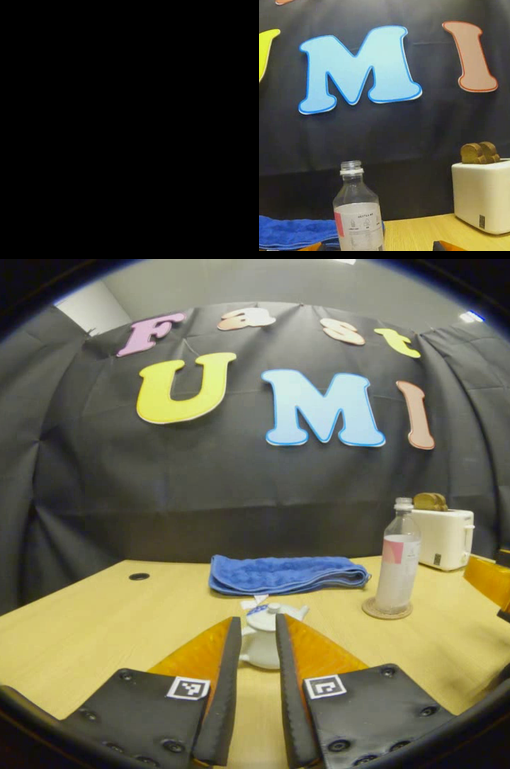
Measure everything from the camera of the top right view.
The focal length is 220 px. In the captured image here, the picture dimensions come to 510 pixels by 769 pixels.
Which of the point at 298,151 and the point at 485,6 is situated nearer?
the point at 298,151

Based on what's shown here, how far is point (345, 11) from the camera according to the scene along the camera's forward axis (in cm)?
71.1

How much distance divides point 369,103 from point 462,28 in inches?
18.36

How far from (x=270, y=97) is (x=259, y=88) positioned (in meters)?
0.067

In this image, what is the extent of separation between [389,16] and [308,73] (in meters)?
0.372

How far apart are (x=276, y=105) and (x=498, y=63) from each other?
0.747 meters

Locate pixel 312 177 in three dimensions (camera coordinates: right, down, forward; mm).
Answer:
(-207, 165, 576)

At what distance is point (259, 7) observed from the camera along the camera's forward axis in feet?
2.471

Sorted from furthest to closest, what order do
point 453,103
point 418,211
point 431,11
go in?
point 431,11
point 453,103
point 418,211

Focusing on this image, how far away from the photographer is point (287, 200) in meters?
0.566

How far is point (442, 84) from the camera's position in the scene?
62.5 centimetres

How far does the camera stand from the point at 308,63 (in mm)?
655

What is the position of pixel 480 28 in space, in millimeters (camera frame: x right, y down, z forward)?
(354, -420, 677)

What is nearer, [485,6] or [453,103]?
[453,103]

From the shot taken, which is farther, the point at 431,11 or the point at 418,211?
the point at 431,11

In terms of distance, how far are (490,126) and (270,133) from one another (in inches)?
26.25

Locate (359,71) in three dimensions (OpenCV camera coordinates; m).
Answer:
(-0.072, -0.187, 0.637)

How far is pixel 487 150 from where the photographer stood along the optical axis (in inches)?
17.43

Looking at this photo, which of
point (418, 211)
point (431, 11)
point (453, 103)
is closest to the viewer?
point (418, 211)

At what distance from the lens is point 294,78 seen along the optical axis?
2.117 feet

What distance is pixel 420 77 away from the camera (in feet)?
2.071

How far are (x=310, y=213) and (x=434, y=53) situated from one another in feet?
2.221

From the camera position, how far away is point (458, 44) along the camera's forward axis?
66.0cm
